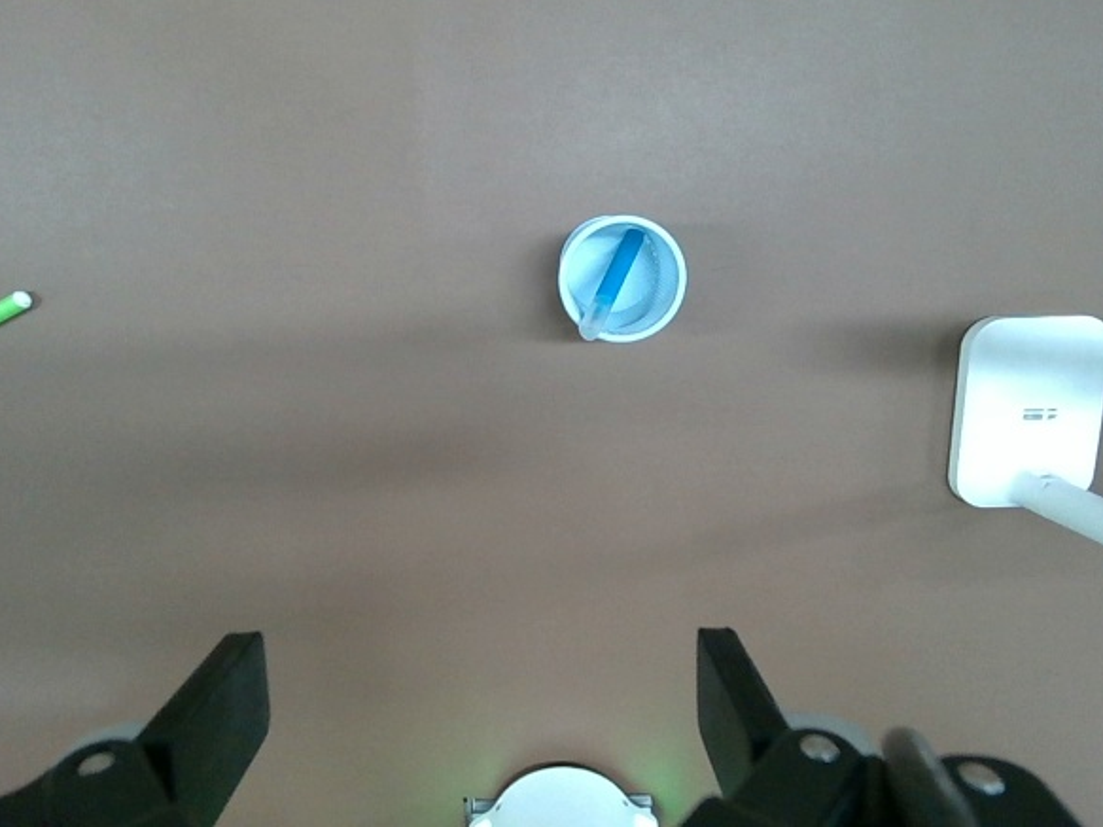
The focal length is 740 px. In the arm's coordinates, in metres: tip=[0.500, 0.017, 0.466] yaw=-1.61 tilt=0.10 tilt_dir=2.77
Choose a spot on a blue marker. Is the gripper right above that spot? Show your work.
Blue marker: pixel (598, 307)
Going straight down, the gripper lands at: (530, 330)
Error right in the picture ~ 0.051 m
Error up in the picture ~ 0.030 m
Picture right, in the arm's axes = (cos(yaw), sin(yaw)) = (cos(-1.61), sin(-1.61)) = (-0.039, -0.999)
Picture up, in the arm's axes = (-sin(yaw), cos(yaw)) = (0.999, -0.039)
Move = error right * picture right + error up * picture up = 0.051 * (-0.039, -0.999) + 0.030 * (0.999, -0.039) = (0.028, -0.052) m
Goal = tip + move = (0.500, 0.017) + (0.028, -0.052) = (0.528, -0.035) m
Distance to move = sqrt(0.028**2 + (-0.052)**2) = 0.059 m
Lined up (within 0.02 m)? 0.059 >= 0.02, so no
